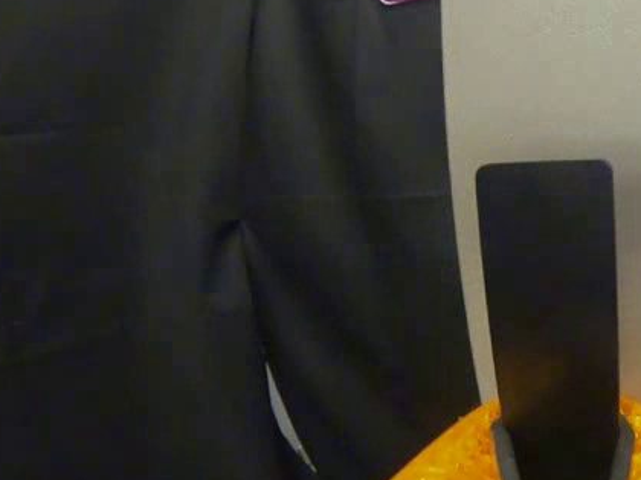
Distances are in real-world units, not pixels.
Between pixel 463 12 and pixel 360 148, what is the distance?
392 millimetres

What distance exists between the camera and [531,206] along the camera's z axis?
0.337 ft

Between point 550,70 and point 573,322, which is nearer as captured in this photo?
point 573,322

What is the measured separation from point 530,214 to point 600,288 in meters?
0.03

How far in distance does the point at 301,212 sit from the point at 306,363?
21.9 centimetres

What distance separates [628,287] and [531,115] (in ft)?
0.22

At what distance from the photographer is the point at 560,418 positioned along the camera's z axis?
0.11m

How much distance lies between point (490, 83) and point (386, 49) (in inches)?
15.66

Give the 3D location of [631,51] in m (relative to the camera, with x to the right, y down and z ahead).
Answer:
(0.085, -0.064, 0.110)

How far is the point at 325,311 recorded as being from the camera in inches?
23.52

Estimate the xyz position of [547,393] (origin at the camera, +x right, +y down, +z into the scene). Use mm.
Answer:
(53, 46, 109)

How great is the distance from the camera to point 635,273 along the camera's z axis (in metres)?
0.12

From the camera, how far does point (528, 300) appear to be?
10.7 cm

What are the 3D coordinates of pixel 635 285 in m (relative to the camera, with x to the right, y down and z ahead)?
(0.091, 0.018, 0.121)

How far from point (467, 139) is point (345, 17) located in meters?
0.44

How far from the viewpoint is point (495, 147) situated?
0.455ft

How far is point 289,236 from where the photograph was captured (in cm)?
60.2

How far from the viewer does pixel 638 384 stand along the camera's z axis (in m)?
0.13

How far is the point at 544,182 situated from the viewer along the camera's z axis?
0.10 metres
